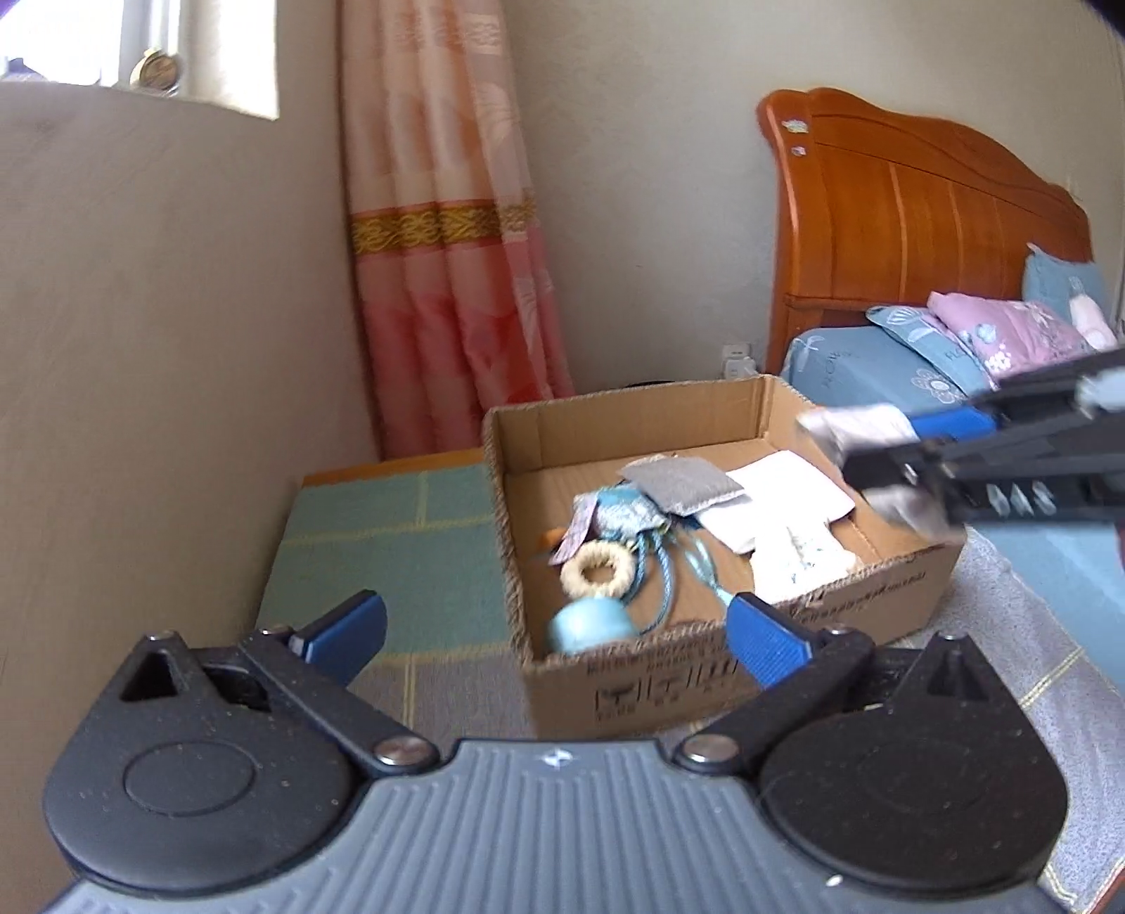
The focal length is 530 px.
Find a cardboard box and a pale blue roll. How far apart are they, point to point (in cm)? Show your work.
Cardboard box: at (553, 452), depth ~ 42.7 cm
Pale blue roll: at (588, 623), depth ~ 23.5 cm
Gap across the image ~ 8.8 cm
Depth gap = 42.7 - 23.5 = 19.2 cm
Distance = sqrt(gap across the image**2 + depth gap**2) = sqrt(8.8**2 + 19.2**2) = 21.1 cm
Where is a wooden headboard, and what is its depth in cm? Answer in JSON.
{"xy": [892, 207], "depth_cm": 101.4}
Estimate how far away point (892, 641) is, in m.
0.269
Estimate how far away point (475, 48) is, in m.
0.605
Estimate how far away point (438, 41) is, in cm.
56.7
